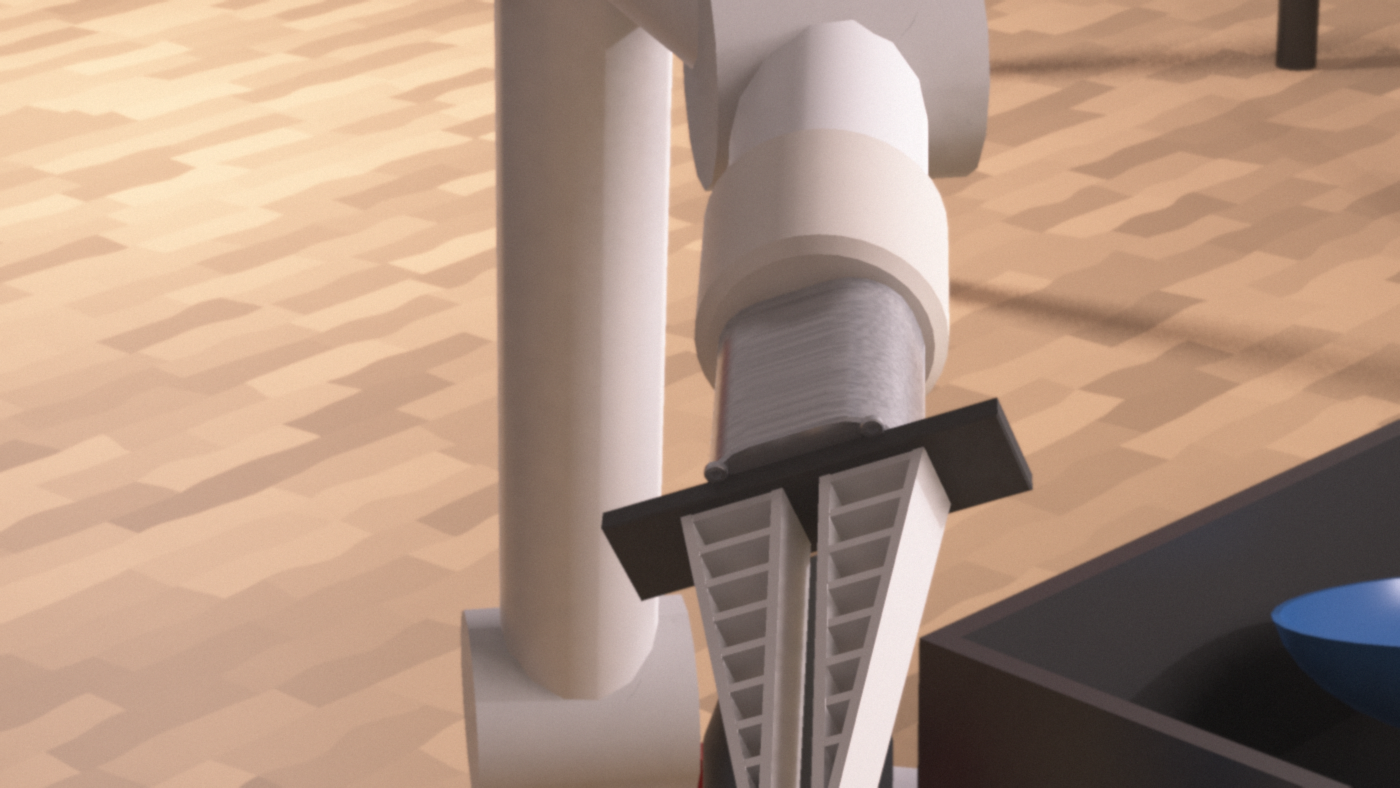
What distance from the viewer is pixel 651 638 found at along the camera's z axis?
995mm

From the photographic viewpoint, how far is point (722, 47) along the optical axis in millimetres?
798

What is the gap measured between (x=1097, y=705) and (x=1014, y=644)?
8.0cm

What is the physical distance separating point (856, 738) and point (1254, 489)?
708 mm

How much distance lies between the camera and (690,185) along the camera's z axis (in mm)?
2092

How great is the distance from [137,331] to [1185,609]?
75.8 cm

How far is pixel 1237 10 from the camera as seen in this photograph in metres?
2.477

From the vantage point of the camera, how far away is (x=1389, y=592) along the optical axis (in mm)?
1315

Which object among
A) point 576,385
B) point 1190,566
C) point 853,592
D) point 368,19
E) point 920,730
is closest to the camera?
point 853,592

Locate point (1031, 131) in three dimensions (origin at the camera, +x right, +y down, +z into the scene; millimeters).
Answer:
(212, -168, 2193)

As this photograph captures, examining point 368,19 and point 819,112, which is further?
point 368,19

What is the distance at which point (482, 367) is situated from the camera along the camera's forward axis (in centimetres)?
179.5

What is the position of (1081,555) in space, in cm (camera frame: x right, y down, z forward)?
(17.3, 7.3, 155.5)

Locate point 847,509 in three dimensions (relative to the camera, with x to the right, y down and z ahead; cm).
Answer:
(2.9, 2.3, 67.8)

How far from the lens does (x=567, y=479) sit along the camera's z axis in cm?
94.4

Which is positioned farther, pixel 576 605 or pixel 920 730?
pixel 920 730

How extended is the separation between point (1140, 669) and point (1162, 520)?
326 mm

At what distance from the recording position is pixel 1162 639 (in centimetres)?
127.8

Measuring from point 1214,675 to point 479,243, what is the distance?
0.779 meters

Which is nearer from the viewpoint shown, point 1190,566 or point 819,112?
point 819,112

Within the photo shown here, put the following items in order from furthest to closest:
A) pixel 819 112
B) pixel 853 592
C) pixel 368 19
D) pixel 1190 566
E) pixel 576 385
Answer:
1. pixel 368 19
2. pixel 1190 566
3. pixel 576 385
4. pixel 819 112
5. pixel 853 592

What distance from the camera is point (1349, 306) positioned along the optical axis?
187.0cm

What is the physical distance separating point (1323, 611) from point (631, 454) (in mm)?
437
